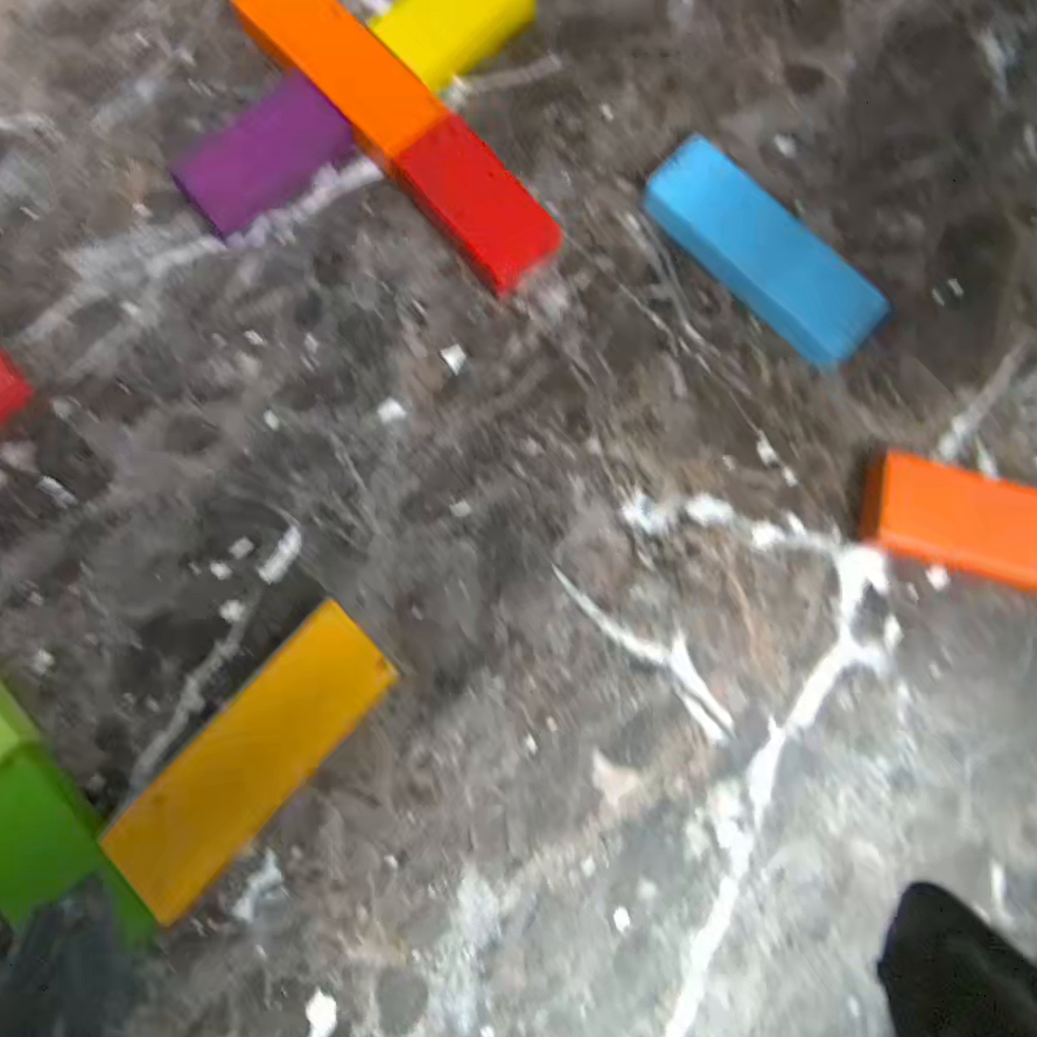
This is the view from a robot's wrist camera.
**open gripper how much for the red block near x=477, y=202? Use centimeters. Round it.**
Roughly 3 cm

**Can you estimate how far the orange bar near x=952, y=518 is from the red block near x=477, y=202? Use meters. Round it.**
Roughly 0.18 m

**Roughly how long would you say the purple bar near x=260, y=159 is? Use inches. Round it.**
Roughly 2 in

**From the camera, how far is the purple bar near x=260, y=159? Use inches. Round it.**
Roughly 11 in

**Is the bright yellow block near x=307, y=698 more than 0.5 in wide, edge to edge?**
Yes

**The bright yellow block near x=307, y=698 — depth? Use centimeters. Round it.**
Roughly 23 cm

